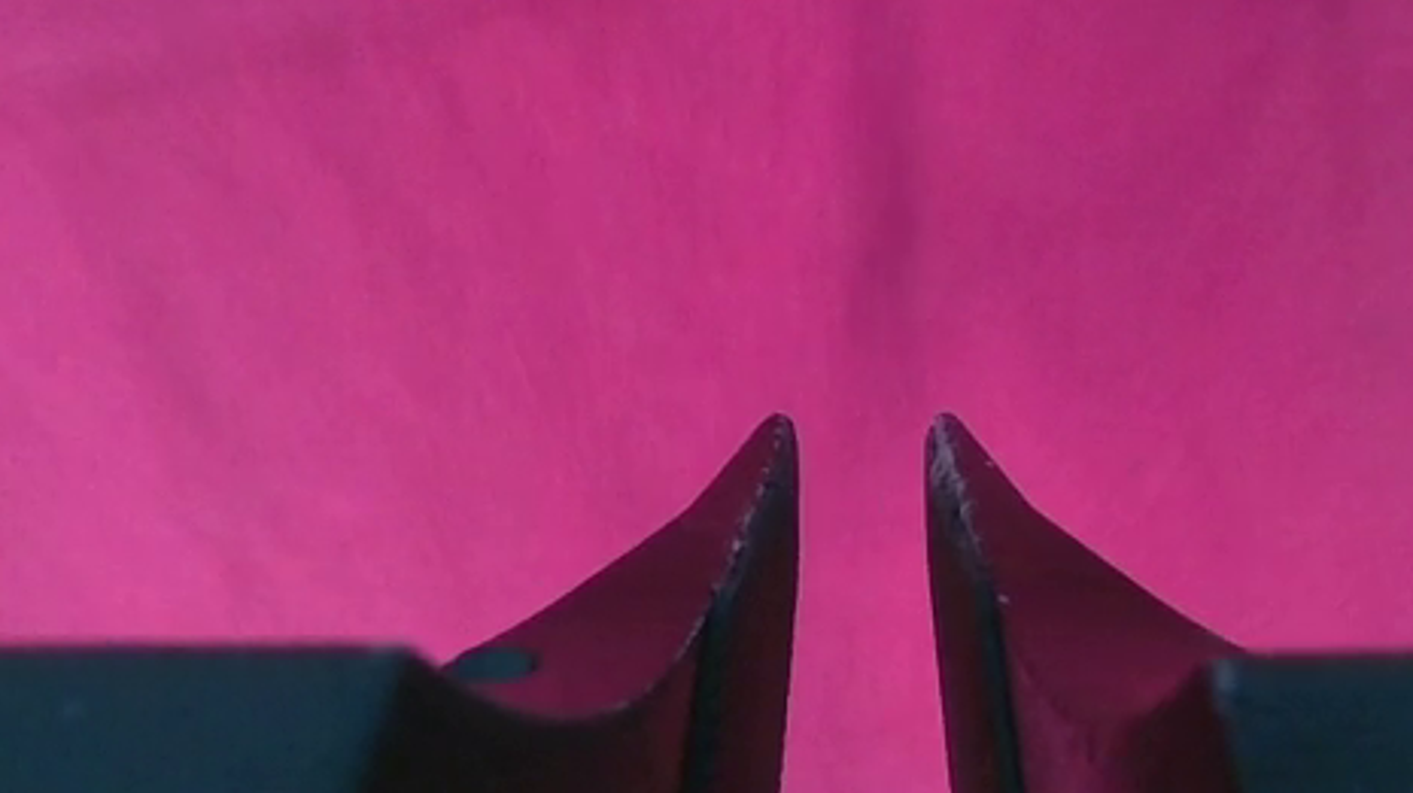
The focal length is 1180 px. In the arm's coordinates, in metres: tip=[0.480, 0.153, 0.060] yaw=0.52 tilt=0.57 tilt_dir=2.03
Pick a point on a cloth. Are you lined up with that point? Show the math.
Cloth: pixel (673, 22)
Spot straight below the gripper: (856, 356)
Gap right in the picture ≈ -0.025 m
Gap up in the picture ≈ 0.051 m
Picture right, in the arm's axes = (cos(yaw), sin(yaw)) = (cos(0.52), sin(0.52)) = (0.868, 0.497)
Picture up, in the arm's axes = (-sin(yaw), cos(yaw)) = (-0.497, 0.868)
Move = gap right × picture right + gap up × picture up = -0.025 × (0.868, 0.497) + 0.051 × (-0.497, 0.868) = (-0.047, 0.032) m
Target = tip + move = (0.480, 0.153) + (-0.047, 0.032) = (0.433, 0.185) m
Length of the move = √((-0.047)² + 0.032²) = 0.057 m
Lined up (within 0.02 m)? 0.057 ≥ 0.02, so no
